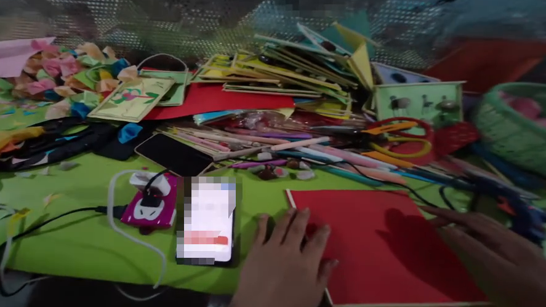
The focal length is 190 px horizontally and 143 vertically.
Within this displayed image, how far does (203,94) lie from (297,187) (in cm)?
31.4

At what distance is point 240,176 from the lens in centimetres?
34.4

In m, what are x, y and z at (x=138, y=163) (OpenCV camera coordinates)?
(-0.239, 0.025, 0.303)

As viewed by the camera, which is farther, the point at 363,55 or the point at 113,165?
the point at 363,55

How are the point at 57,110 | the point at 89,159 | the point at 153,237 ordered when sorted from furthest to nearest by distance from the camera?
the point at 57,110 > the point at 89,159 > the point at 153,237

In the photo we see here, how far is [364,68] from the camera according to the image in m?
0.427

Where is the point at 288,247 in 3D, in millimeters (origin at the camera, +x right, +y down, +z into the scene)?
(15, 156, 264)

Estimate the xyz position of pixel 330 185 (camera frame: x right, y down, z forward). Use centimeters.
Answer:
(9.3, 7.4, 38.7)

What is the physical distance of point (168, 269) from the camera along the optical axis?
8.69 inches

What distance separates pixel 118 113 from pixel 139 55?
0.294 metres

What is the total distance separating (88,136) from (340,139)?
53.0 centimetres

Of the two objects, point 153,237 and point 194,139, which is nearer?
point 153,237

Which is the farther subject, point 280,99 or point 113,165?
point 280,99

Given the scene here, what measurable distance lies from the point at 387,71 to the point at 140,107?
0.576 meters

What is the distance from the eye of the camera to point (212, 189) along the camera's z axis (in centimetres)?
32.0

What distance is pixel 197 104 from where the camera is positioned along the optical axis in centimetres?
37.2

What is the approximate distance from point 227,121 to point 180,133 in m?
0.104

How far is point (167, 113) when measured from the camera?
36.3 cm

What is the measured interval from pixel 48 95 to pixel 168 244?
50.9 centimetres

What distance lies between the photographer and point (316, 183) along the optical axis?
0.384 m

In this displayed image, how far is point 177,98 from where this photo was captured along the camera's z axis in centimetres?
39.9

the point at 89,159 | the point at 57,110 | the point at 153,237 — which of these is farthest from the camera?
the point at 57,110

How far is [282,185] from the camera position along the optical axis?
0.361 meters
